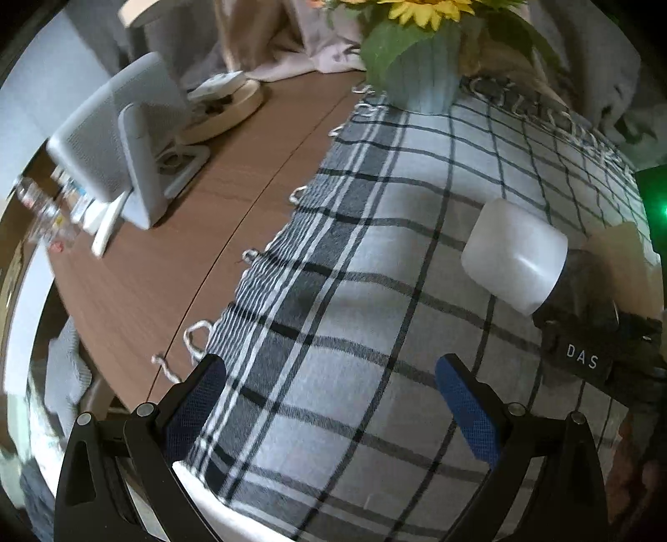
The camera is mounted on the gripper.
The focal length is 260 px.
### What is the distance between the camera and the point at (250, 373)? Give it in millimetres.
174 mm

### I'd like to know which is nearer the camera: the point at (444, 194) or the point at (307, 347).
The point at (307, 347)

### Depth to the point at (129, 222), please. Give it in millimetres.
278 mm

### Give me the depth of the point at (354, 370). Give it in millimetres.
167 mm

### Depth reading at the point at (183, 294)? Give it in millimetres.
216 mm

